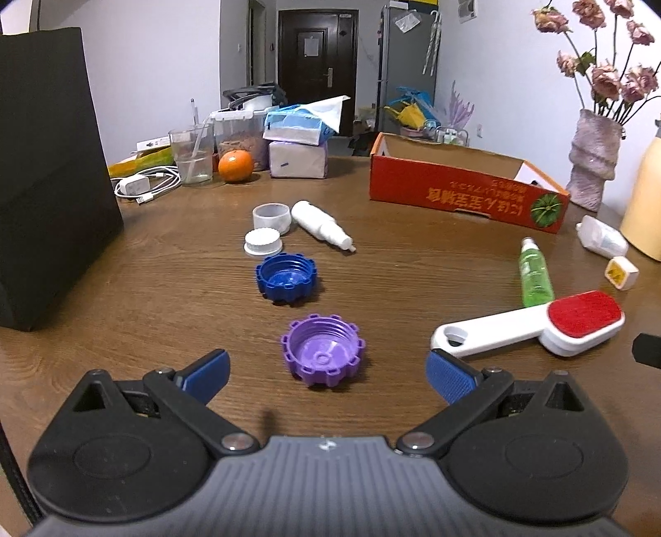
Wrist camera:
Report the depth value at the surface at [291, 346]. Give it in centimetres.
Somewhere near 20.4 cm.

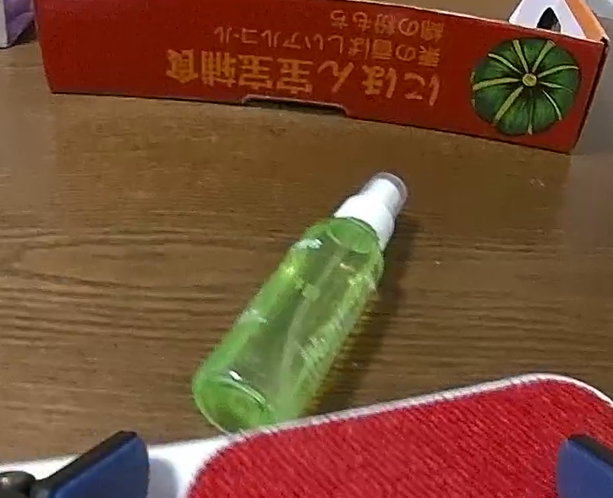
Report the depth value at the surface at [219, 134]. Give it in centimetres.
Somewhere near 33.6 cm.

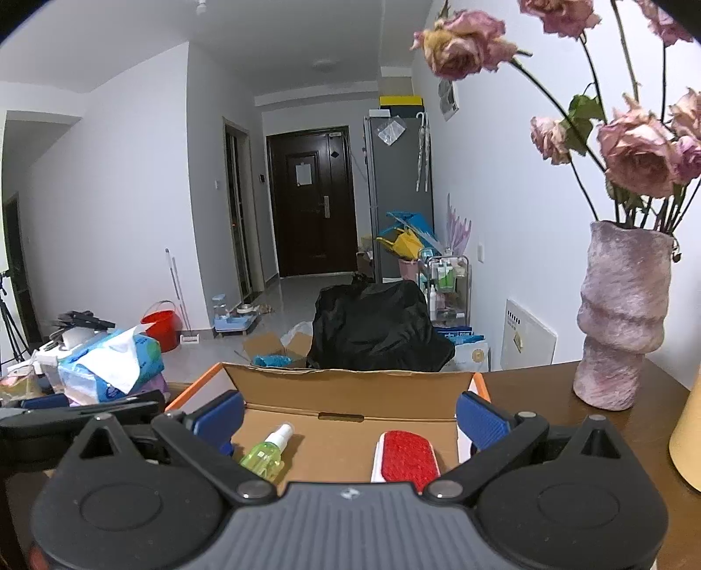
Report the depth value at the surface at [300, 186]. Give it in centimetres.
Somewhere near 434.7 cm.

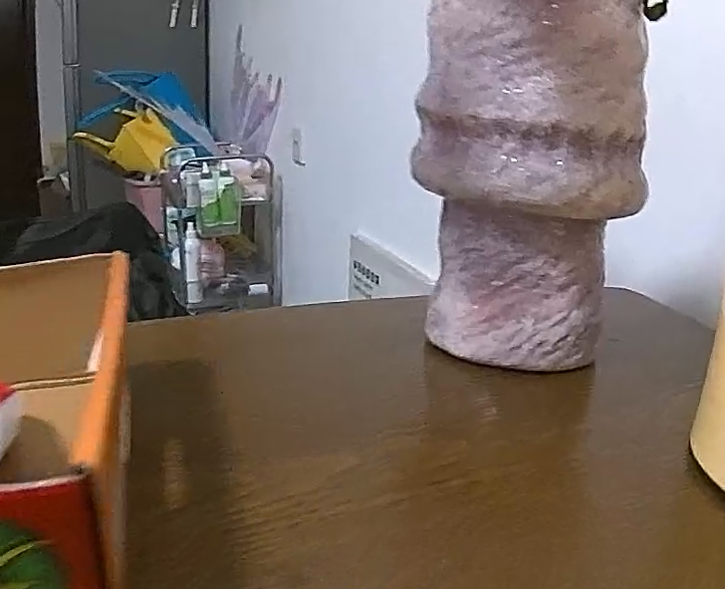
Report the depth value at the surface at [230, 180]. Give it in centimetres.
Somewhere near 179.7 cm.

